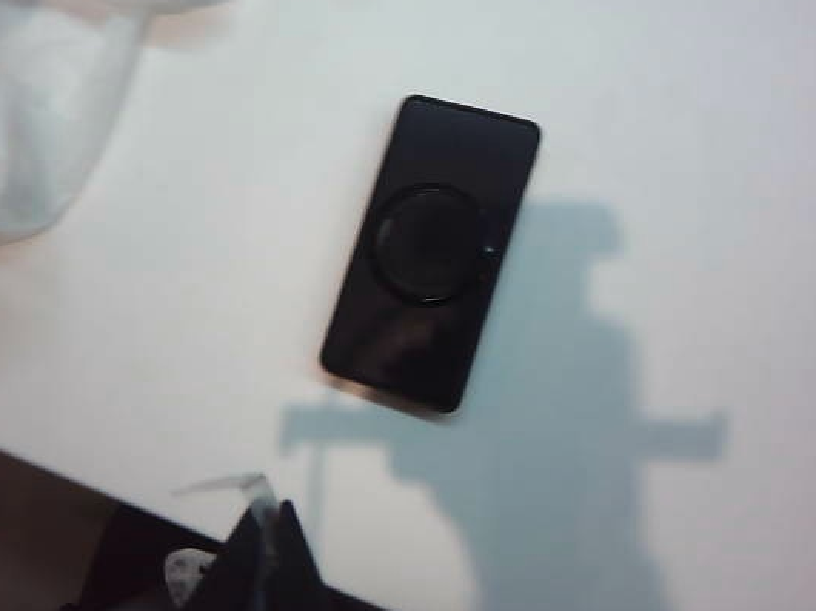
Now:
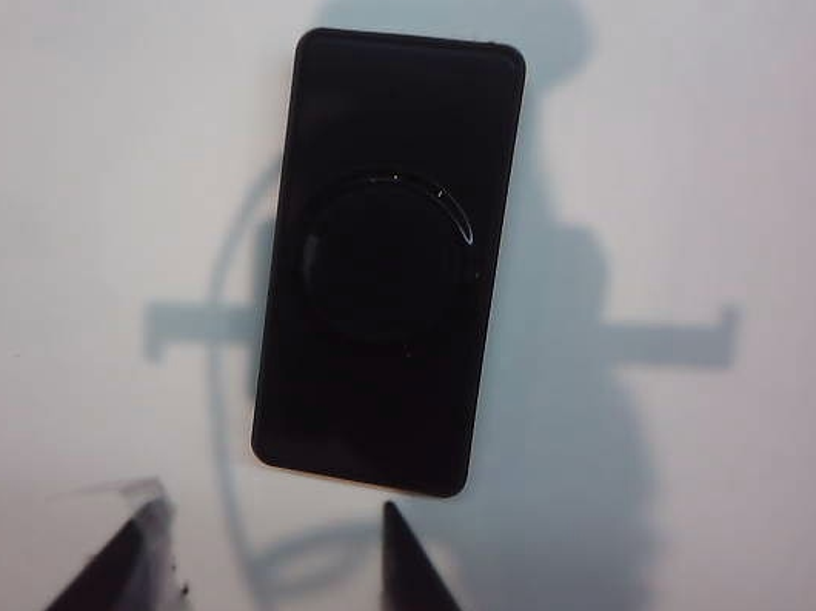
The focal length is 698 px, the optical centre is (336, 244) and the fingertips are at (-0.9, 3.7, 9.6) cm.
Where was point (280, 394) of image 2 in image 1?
[345, 322]
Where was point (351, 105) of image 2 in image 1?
[428, 142]
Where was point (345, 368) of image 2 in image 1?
[392, 309]
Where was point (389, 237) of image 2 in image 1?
[438, 226]
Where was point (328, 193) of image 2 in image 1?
[404, 194]
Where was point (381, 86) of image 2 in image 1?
[448, 134]
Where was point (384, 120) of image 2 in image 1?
[447, 154]
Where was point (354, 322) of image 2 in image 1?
[405, 277]
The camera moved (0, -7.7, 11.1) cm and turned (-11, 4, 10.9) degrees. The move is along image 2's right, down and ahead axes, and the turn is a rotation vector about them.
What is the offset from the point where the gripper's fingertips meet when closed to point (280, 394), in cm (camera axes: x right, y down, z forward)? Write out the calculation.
In image 1: (345, 322)
Lens distortion: small
Corrected for the turn = (345, 322) rotated by (11, -4, -10.9) degrees = (298, 190)
Disparity in y = 190 - 394 = -204 px
Pixels from centre = 190 - 244 = -54 px
Depth = (focal length × move down - pixels from centre × move ahead) / disparity = (698 × (-7.7) - (-54) × 11.1) / (-204) = (-5374.6 - (-599.4)) / (-204) = -4775.2 / (-204) = 23.4 cm
Right of the camera = (x - centre x) × depth / focal length = (280 - 336) × 23.4 / 698 = -1.9 cm
Down from the camera = (y - centre y) × depth / focal length = (394 - 244) × 23.4 / 698 = 5.0 cm
From the fingertips = (right, down, depth) - fingertips = (-1.9, 5.0, 23.4) - (-0.9, 3.7, 9.6) = (-1.0, 1.3, 13.8) cm
Between the fingers? no
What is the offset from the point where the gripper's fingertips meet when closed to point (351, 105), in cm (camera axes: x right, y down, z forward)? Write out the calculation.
In image 1: (428, 142)
Lens distortion: small
Corrected for the turn = (428, 142) rotated by (11, -4, -10.9) degrees = (347, -11)
Disparity in y = -11 - 105 = -116 px
Pixels from centre = -11 - 244 = -255 px
Depth = (focal length × move down - pixels from centre × move ahead) / disparity = (698 × (-7.7) - (-255) × 11.1) / (-116) = (-5374.6 - (-2830.5)) / (-116) = -2544.1 / (-116) = 21.9 cm
Right of the camera = (x - centre x) × depth / focal length = (351 - 336) × 21.9 / 698 = 0.5 cm
Down from the camera = (y - centre y) × depth / focal length = (105 - 244) × 21.9 / 698 = -4.4 cm
From the fingertips = (right, down, depth) - fingertips = (0.5, -4.4, 21.9) - (-0.9, 3.7, 9.6) = (1.4, -8.1, 12.3) cm
Between the fingers? no
